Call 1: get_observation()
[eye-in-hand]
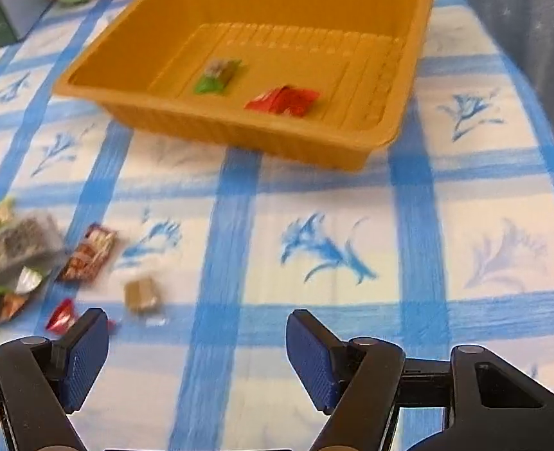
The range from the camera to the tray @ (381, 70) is 382 millimeters.
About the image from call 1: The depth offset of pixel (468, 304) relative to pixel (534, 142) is -56 millimeters.
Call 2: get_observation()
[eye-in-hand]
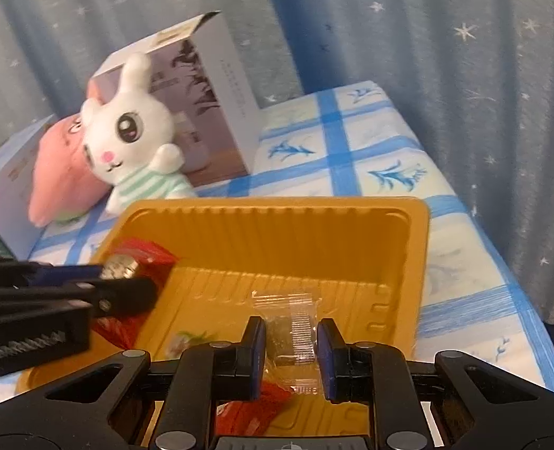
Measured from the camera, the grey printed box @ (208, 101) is 409 millimeters away.
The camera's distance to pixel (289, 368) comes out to 125 millimeters.
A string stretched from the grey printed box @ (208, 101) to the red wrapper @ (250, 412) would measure 314 millimeters.
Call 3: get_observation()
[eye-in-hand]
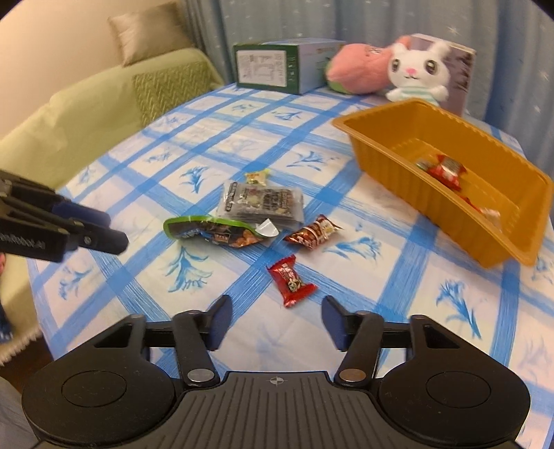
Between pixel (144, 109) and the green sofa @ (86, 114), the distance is 322 millimeters.
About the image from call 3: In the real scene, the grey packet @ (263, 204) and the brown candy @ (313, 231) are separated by 55 millimeters, point to point.
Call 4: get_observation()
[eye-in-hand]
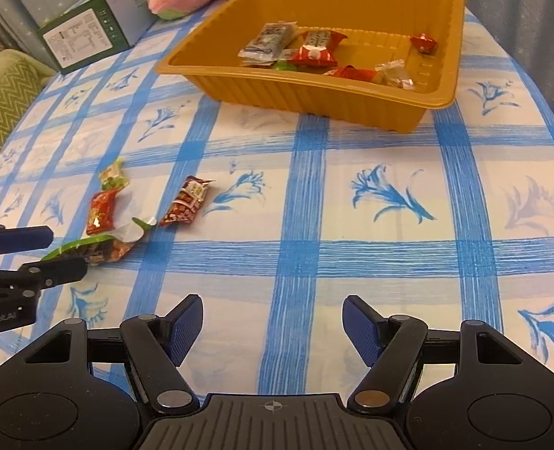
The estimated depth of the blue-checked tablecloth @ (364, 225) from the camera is 228 millimeters.
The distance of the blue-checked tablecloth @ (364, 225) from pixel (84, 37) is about 611 millimeters.
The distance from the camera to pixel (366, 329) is 105 millimeters.
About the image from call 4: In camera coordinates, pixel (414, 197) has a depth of 228 millimeters.
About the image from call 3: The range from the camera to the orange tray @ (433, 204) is 233 millimeters.
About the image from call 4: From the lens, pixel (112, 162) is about 333 millimeters away.
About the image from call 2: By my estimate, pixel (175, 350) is 285 millimeters from the camera.
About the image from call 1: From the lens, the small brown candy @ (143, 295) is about 287 millimeters away.
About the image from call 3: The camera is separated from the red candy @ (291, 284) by 206 millimeters.
